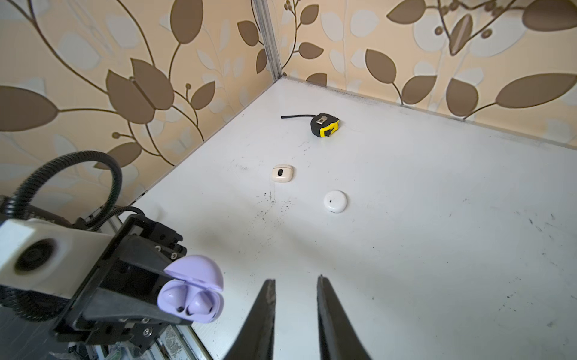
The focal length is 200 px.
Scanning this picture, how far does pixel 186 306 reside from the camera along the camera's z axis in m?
0.154

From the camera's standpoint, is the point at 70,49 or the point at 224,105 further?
the point at 224,105

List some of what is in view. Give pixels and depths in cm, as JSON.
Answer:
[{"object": "closed cream case", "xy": [281, 172], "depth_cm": 50.8}, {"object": "closed round white case", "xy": [335, 201], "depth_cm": 43.6}]

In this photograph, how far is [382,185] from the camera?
45.6cm

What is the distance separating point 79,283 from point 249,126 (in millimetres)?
557

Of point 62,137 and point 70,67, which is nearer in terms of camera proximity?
point 70,67

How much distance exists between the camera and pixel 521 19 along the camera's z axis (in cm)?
37.6

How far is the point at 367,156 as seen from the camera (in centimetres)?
51.2

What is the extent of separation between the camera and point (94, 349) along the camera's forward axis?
0.360 metres

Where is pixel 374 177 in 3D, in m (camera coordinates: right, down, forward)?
(0.190, 0.003, 0.472)

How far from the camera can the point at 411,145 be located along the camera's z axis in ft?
1.662

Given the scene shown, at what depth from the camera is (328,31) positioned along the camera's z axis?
2.040ft

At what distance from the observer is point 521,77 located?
42.4 cm

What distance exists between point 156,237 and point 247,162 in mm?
375

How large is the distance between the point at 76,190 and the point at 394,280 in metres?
0.761

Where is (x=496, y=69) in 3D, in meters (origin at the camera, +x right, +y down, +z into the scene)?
(0.447, -0.218, 0.442)

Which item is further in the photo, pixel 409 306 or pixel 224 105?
pixel 224 105

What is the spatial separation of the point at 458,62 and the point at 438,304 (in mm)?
495
